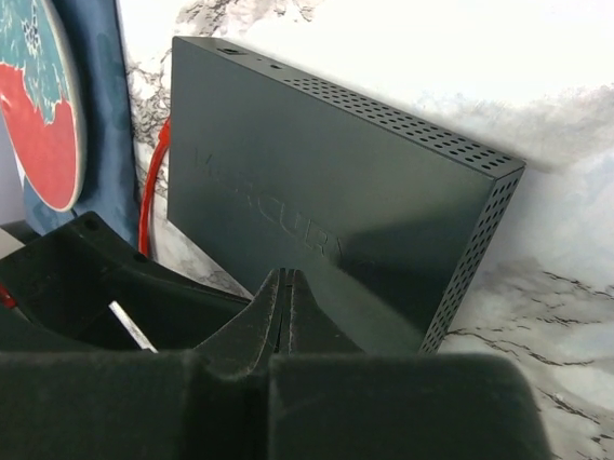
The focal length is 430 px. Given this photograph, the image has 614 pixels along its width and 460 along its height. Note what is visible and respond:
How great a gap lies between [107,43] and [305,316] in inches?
10.15

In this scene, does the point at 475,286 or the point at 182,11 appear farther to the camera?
the point at 182,11

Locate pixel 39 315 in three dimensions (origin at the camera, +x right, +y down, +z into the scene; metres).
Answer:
(-0.115, 0.037, 0.181)

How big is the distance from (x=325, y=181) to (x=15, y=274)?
14.5 cm

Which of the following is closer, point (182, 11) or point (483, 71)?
point (483, 71)

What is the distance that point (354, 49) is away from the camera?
15.6 centimetres

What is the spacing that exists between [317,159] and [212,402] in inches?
4.49

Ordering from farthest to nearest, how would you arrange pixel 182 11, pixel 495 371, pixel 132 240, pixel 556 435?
pixel 132 240 > pixel 182 11 > pixel 556 435 > pixel 495 371

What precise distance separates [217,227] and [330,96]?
0.297 feet

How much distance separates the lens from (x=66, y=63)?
0.28 m

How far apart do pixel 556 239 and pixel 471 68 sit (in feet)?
0.19

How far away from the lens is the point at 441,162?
11.7 centimetres

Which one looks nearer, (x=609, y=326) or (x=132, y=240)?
(x=609, y=326)

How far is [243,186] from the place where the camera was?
0.18 meters

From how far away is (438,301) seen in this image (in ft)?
0.43

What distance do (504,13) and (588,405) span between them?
122 mm

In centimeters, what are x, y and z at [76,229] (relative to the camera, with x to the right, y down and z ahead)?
(-12.0, 0.0, 21.8)

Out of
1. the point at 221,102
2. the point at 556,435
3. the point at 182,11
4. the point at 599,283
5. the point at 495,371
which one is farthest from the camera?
the point at 182,11

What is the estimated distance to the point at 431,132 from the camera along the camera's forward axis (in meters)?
0.13

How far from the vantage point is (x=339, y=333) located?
0.293ft

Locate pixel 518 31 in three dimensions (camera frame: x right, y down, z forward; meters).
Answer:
(0.060, -0.056, 0.118)

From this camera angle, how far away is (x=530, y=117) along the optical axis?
4.81 inches

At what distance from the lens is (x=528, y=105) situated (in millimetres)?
121
